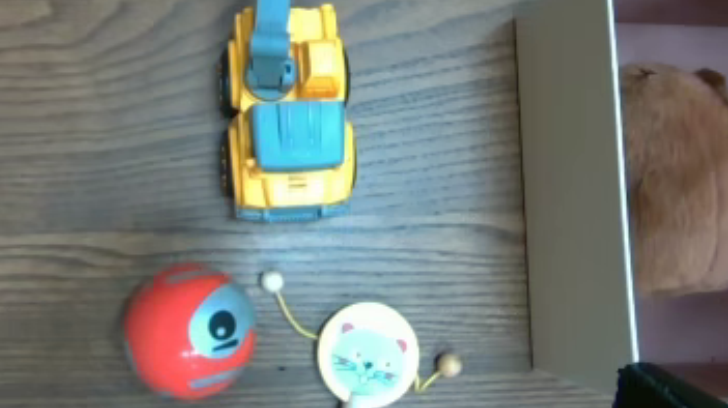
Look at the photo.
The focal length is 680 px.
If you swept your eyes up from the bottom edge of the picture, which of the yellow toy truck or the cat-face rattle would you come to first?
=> The cat-face rattle.
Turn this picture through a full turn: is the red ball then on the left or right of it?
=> Left.
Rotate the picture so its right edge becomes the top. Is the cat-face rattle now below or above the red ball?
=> Above.
